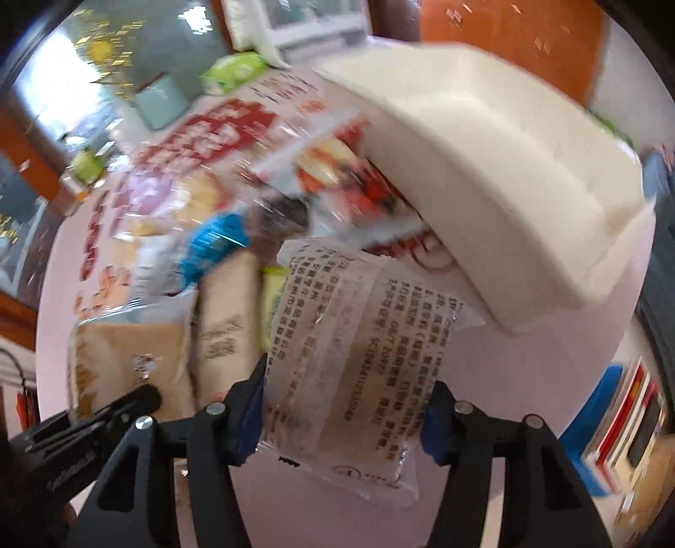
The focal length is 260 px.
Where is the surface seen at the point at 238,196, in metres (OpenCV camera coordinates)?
(-0.094, -0.089, 0.220)

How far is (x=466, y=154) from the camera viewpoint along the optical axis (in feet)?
0.706

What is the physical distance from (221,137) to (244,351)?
1.094ft

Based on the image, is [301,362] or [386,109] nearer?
[301,362]

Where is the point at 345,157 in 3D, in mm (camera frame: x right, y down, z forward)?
(4, -82, 145)

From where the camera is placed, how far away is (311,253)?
9.9 centimetres

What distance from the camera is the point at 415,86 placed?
0.251m

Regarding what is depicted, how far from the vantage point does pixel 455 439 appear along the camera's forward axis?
0.063 meters

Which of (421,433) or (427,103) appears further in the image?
(427,103)

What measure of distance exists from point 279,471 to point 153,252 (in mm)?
208

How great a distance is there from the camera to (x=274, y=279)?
0.566 ft

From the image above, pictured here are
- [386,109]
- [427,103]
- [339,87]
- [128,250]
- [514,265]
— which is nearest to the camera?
[514,265]

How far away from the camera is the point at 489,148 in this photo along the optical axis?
0.707ft

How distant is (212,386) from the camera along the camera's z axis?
0.145 m

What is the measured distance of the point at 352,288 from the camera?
0.090 meters

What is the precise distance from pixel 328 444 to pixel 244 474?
0.107 metres

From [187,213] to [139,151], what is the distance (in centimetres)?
44.5

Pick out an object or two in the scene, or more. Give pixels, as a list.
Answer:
- clear packet [355, 350]
